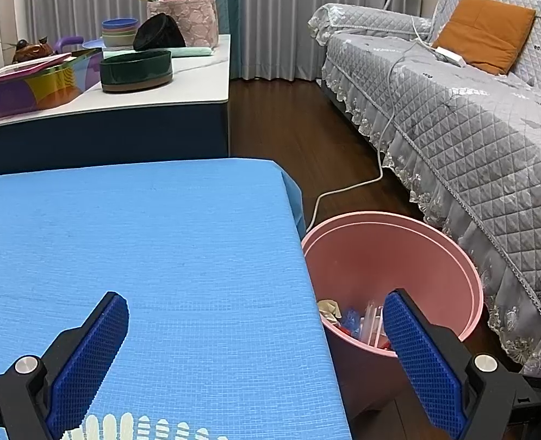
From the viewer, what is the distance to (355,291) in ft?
1.748

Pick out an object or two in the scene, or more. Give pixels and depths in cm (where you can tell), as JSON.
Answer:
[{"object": "blue-clothed table", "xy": [103, 241], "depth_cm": 35.8}, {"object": "low table", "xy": [124, 104], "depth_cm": 46.7}, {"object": "dark green bowl", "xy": [138, 69], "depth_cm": 50.5}, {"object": "white cable", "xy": [355, 186]}, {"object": "pink bin", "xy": [434, 252], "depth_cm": 45.2}, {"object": "grey-covered sofa", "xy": [526, 153], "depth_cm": 46.0}]

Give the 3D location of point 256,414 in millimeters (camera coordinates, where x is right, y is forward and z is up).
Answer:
(-8, 215, -143)

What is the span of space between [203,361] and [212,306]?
5.9 cm

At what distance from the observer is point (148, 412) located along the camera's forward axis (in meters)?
0.207

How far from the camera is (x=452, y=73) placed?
861mm

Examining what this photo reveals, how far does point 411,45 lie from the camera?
4.520 ft

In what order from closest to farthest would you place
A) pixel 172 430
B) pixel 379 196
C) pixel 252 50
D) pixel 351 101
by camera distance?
pixel 172 430 → pixel 379 196 → pixel 351 101 → pixel 252 50

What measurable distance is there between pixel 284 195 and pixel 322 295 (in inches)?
7.05

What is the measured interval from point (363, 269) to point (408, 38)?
1684mm

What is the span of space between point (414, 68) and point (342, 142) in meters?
0.557

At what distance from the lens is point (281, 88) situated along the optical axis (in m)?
2.077

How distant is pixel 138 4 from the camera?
1.768 metres

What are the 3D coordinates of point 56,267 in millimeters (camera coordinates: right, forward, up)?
(-238, 316, -56)

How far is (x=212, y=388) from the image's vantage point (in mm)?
231

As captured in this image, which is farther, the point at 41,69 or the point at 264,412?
the point at 41,69

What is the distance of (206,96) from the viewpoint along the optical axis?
491mm
